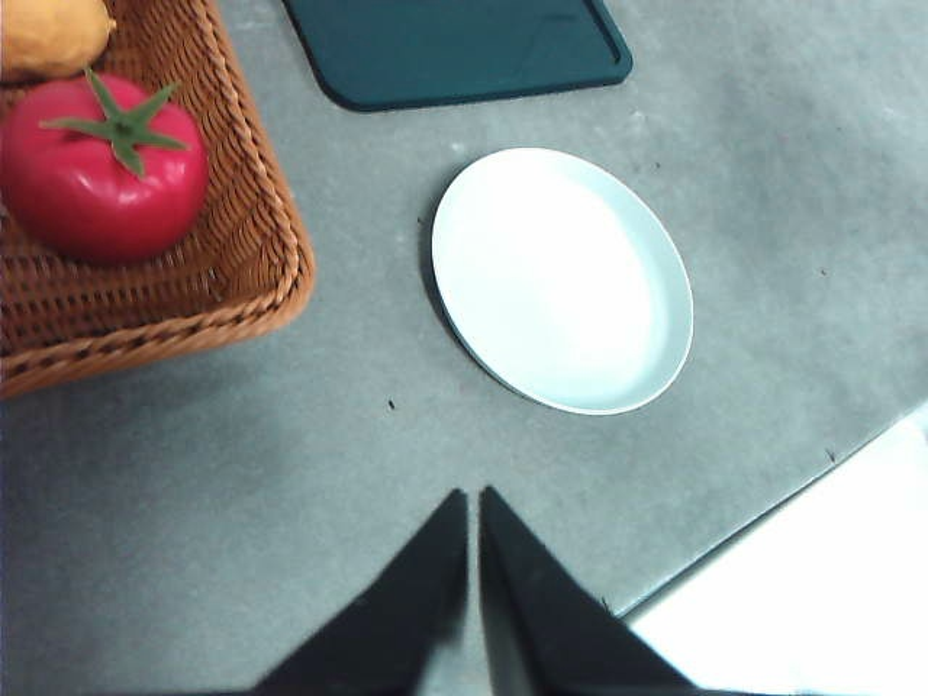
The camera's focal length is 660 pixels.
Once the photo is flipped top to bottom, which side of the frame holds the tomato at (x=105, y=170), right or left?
left
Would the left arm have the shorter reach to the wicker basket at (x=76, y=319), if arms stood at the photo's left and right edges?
yes
